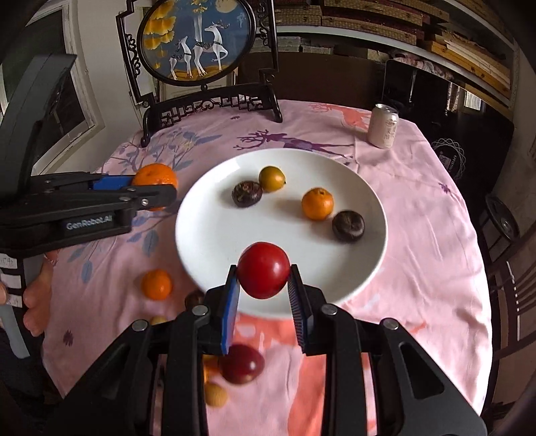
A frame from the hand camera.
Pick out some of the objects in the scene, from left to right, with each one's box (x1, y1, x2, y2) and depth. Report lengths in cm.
white plate: [175, 148, 387, 318], 25.3 cm
dark brown chestnut: [184, 289, 205, 310], 18.9 cm
dark brown chestnut: [232, 181, 262, 208], 26.6 cm
small tan fruit: [259, 166, 286, 193], 27.5 cm
dark brown chestnut: [332, 210, 365, 242], 22.2 cm
silver beverage can: [367, 104, 399, 149], 33.7 cm

